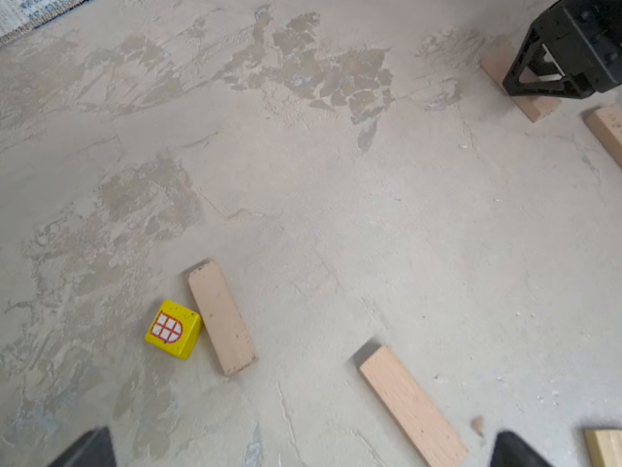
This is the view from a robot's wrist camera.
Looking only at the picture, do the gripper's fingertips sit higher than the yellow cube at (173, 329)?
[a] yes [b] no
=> [b] no
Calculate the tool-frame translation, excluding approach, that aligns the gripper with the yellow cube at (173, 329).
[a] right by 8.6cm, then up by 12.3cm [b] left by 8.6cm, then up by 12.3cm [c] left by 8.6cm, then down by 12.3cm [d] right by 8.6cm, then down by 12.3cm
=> [c] left by 8.6cm, then down by 12.3cm
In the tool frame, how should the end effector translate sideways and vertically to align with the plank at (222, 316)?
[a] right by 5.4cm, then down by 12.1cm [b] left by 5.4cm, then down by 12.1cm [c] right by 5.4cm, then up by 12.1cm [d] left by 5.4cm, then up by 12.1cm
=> [b] left by 5.4cm, then down by 12.1cm
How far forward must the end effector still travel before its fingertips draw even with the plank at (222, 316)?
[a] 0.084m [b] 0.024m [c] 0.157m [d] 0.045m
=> [c] 0.157m
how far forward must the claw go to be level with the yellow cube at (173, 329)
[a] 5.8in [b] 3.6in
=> [a] 5.8in
